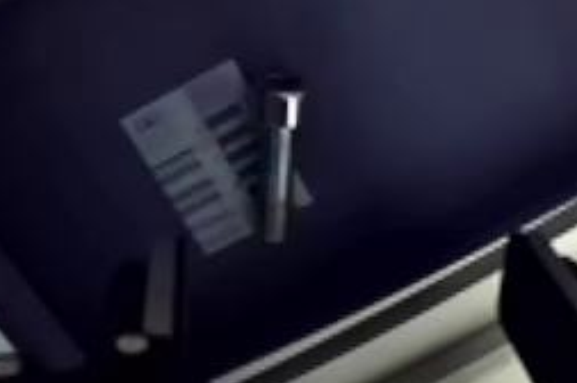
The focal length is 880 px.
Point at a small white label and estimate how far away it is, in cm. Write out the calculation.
Pixel: (192, 131)
Endpoints: (162, 189), (258, 137)
Size in the image = √((258 − 162)² + (189 − 137)²) = 109 px
Actual size ≈ 3.1 cm
Distance = focal length × actual size ÷ size in the image = 880 × 3.1 ÷ 109 = 25.0 cm
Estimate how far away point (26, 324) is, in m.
0.242
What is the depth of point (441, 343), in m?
0.290
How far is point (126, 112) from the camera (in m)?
0.241
